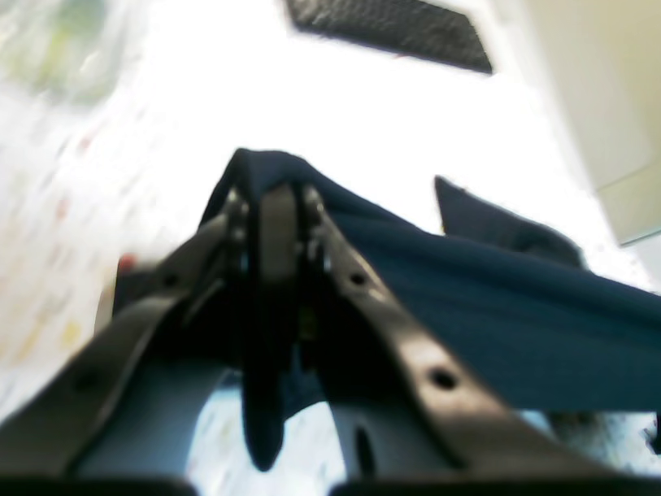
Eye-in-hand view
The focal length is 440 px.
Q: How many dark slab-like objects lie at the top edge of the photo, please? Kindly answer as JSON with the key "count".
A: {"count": 1}
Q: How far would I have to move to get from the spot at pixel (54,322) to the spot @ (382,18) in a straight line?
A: 23.2 in
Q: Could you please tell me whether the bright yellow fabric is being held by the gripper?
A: The fabric held by the gripper is actually dark navy blue, not bright yellow.
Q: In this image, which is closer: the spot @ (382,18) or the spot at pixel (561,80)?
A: The spot @ (382,18)
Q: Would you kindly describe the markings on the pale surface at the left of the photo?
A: Scattered small coloured spots
